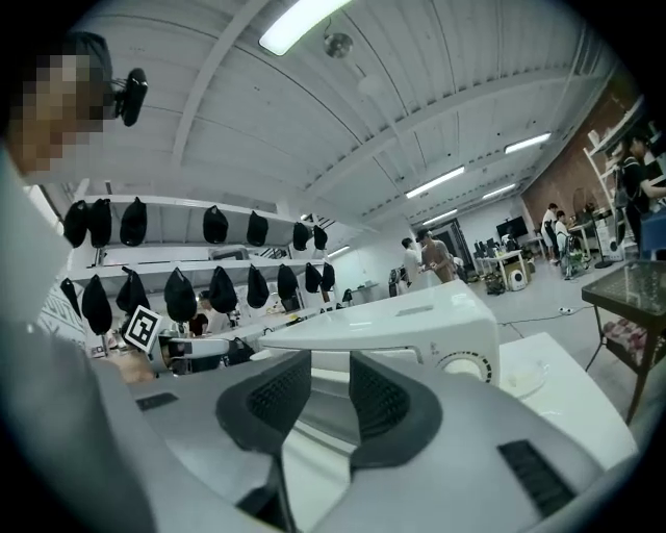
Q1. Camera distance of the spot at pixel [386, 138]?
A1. 1.60 metres

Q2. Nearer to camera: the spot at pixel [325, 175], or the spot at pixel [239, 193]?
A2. the spot at pixel [239, 193]

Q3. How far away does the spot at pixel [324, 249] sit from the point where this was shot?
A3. 1.59 metres

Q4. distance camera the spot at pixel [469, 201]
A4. 3.76 metres

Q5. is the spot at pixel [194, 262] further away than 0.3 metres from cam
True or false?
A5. true

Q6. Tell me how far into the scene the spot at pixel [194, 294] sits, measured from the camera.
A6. 0.61 metres

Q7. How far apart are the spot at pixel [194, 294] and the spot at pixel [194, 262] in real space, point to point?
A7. 0.20 metres

